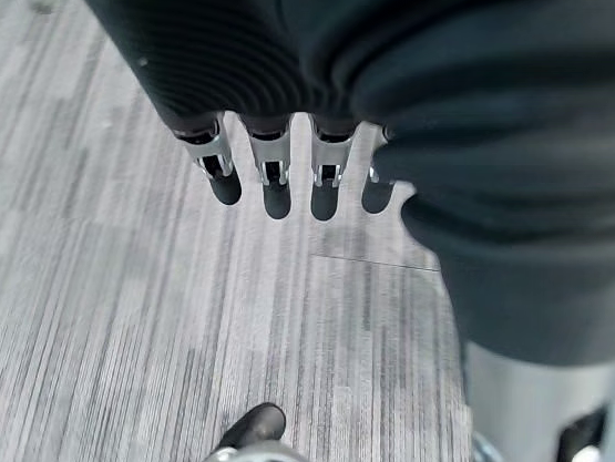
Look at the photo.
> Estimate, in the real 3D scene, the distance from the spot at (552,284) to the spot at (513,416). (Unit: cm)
5.2
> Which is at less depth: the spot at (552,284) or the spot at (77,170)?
spot at (552,284)
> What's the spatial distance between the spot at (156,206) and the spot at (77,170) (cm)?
13.5
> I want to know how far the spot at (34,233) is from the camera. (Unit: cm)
51.8
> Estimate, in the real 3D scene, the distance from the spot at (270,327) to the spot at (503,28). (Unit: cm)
53.2
